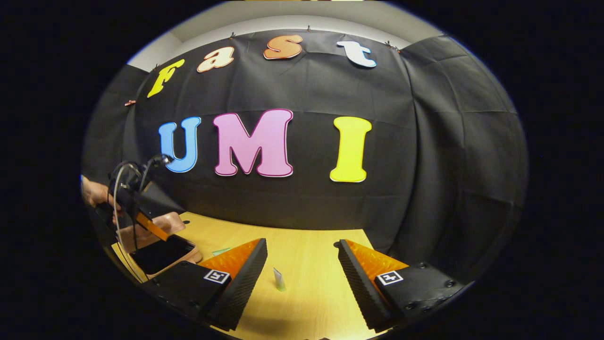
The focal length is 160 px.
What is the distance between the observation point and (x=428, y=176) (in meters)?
0.545

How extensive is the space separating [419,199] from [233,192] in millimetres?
921

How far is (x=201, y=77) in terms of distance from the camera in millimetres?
527

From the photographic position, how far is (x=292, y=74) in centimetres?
54.6

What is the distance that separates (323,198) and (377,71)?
79.5 centimetres

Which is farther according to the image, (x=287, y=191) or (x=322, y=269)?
(x=287, y=191)

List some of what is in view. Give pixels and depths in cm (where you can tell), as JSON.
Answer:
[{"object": "suitcase", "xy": [161, 250]}, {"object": "table", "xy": [311, 264], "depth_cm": 45.5}]

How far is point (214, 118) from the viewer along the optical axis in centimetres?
58.1

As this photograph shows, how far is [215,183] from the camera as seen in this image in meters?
0.644

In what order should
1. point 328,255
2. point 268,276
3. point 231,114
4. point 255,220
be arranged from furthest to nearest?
point 255,220, point 231,114, point 328,255, point 268,276

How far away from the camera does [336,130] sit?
58.9cm

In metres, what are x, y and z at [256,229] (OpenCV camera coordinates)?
(-0.243, 0.322, 0.706)

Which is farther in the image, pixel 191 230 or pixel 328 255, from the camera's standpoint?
pixel 191 230

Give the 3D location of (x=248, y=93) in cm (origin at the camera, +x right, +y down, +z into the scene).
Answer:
(-24.9, -41.2, 56.0)

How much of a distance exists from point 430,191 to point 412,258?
432mm

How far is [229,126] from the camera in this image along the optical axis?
58.5 centimetres

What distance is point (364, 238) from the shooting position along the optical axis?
1.969ft

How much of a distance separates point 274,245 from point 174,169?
0.709 metres
